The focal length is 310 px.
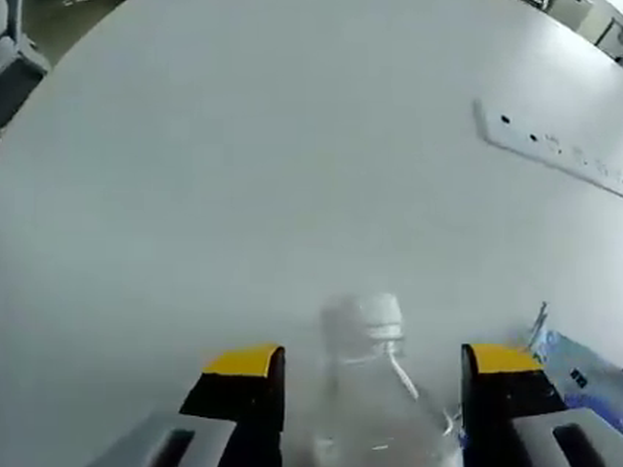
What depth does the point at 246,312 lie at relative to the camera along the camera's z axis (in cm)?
14.9

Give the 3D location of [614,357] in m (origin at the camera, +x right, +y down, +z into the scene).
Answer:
(0.227, 0.107, 0.139)

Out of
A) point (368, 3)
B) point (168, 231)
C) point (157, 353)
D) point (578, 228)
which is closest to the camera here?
point (157, 353)

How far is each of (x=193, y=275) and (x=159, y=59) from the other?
20.1 cm

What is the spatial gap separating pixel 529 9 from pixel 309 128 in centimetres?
69.9

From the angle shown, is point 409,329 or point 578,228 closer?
point 409,329

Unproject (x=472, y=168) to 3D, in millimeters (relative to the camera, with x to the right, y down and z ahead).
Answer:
(115, -47, 199)

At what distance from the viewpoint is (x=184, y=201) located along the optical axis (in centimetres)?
17.0

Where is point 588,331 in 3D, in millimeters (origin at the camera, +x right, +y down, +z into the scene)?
(194, 78, 150)

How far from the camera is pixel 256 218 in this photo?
0.558 ft

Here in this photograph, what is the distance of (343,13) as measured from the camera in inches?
10.89

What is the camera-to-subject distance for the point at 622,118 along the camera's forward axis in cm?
29.6

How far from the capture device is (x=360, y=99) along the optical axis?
0.711 ft

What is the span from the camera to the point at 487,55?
0.916ft

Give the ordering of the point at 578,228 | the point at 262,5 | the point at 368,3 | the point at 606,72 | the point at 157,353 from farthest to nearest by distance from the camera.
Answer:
the point at 606,72
the point at 368,3
the point at 262,5
the point at 578,228
the point at 157,353

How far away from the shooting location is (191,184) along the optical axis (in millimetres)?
175

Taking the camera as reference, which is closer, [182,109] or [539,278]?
[539,278]

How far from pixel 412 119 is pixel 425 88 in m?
0.047

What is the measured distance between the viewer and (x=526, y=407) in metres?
0.058

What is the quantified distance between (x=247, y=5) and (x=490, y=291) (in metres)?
0.357

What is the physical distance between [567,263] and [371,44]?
0.260 meters

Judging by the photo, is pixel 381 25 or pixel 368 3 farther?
pixel 368 3

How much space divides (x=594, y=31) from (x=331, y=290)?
383.5cm
